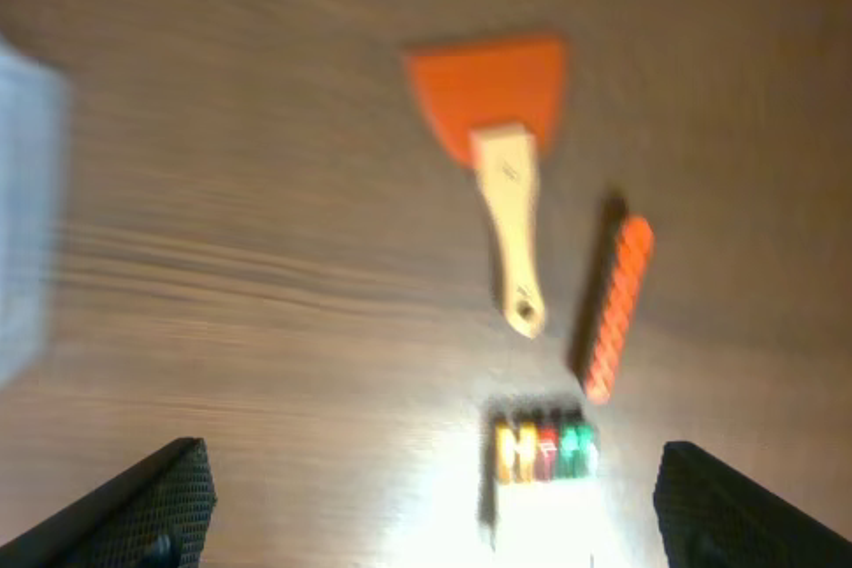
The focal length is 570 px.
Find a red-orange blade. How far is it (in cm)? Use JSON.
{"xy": [489, 83], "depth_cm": 35.3}
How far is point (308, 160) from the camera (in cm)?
34.1
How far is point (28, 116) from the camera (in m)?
0.312
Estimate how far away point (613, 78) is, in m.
0.367
